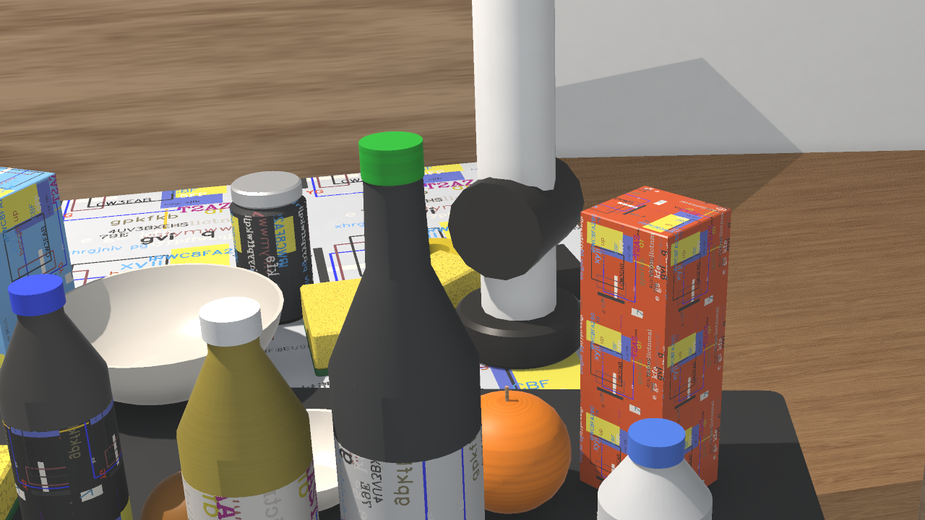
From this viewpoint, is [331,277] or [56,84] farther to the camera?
[56,84]

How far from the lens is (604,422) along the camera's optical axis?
81.1 centimetres

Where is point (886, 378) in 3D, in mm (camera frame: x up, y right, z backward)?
(-273, 981, -2848)

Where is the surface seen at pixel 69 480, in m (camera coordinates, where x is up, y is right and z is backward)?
(-0.129, -0.230, -0.719)

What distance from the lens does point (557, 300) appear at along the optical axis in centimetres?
103.8

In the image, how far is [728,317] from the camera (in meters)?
3.174

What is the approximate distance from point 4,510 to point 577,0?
3.632m

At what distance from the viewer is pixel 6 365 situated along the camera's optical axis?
0.706 meters

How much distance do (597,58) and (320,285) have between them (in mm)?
3353

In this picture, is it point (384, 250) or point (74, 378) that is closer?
point (384, 250)

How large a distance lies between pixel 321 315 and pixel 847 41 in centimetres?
361.8

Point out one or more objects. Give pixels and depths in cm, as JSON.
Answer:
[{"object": "bowl", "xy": [162, 323], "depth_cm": 106.2}, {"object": "jar", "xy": [273, 233], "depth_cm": 105.5}]

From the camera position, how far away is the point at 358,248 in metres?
1.257

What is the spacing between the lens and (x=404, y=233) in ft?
1.886

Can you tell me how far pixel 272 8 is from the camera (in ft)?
4.550

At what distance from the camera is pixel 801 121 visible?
4.354 metres

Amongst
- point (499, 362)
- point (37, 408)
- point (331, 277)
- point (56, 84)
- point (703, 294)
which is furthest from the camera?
point (56, 84)

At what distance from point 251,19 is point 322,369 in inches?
21.39
